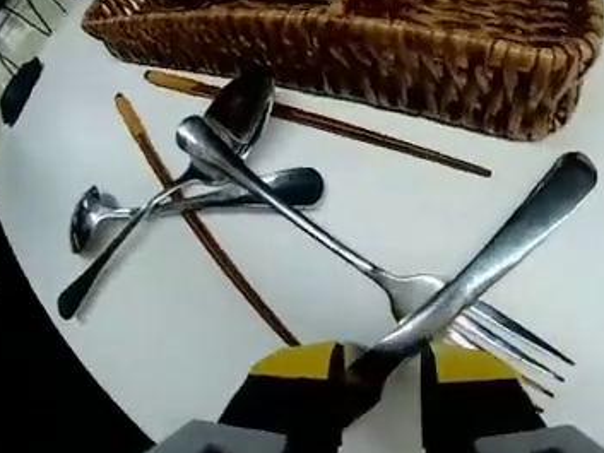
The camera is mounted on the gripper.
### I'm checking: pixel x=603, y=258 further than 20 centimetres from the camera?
nope

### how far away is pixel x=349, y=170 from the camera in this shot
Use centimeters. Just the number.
15.6

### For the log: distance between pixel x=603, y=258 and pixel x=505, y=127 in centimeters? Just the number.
6.7

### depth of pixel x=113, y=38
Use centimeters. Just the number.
22.3

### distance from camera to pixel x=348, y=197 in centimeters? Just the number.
15.3

